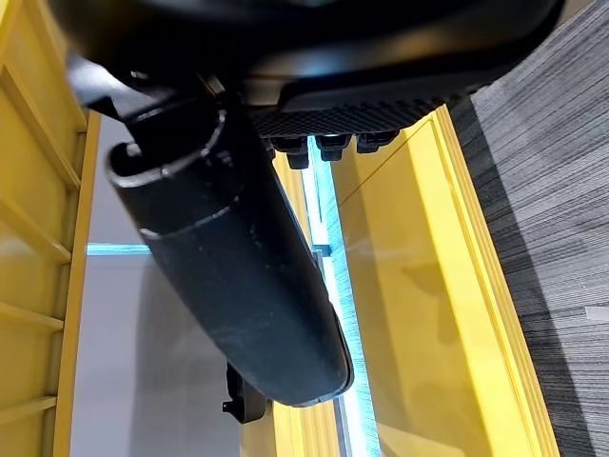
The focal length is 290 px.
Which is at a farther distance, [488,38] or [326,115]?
[326,115]

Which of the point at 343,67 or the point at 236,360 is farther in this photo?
the point at 236,360

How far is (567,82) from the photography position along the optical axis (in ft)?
2.108

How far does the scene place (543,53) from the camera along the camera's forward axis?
687 mm

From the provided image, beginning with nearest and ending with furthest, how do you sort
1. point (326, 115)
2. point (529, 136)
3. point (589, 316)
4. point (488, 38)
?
point (488, 38), point (326, 115), point (589, 316), point (529, 136)

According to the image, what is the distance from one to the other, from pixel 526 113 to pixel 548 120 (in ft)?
0.201

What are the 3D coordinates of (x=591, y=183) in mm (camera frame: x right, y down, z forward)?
(602, -107, 602)

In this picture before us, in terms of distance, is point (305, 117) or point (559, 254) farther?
point (559, 254)

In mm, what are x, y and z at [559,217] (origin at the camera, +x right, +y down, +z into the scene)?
(578, -38, 656)

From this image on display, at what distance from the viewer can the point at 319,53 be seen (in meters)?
0.051

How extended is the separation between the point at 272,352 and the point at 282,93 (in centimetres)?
6.2

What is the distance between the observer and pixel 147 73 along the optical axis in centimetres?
5.2

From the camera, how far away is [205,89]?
0.181 feet

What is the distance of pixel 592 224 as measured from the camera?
59.9 centimetres

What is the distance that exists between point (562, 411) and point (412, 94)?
0.892m

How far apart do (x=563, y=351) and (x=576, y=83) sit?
0.594 metres

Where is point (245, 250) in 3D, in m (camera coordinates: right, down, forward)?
(-0.013, 0.003, 0.060)

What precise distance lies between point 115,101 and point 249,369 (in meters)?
0.069

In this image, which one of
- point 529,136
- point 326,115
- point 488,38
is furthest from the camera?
point 529,136

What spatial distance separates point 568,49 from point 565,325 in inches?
24.35

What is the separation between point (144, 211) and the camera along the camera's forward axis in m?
0.055

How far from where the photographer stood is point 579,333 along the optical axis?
2.001 ft

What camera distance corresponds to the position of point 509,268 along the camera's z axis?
75.0 centimetres
